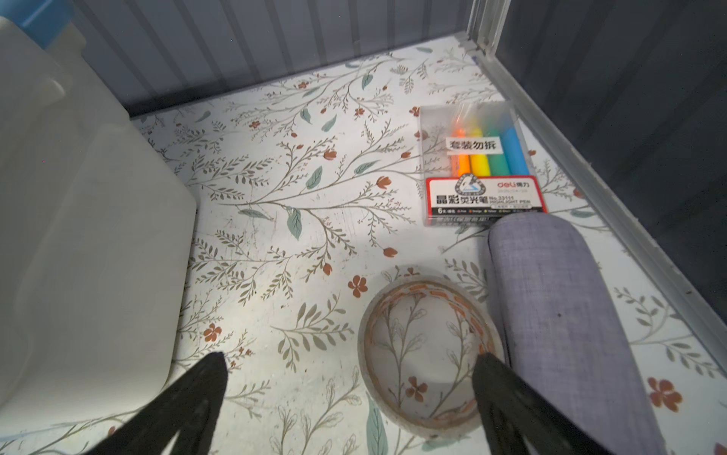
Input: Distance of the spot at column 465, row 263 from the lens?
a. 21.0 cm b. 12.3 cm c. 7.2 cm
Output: a
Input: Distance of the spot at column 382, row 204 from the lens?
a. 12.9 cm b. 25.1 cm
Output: b
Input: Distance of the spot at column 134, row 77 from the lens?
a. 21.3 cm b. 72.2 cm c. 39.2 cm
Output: c
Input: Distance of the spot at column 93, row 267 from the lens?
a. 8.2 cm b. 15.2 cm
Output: b
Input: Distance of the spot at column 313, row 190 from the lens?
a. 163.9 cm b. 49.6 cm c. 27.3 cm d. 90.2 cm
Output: c
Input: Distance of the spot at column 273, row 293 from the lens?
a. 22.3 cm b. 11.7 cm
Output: a
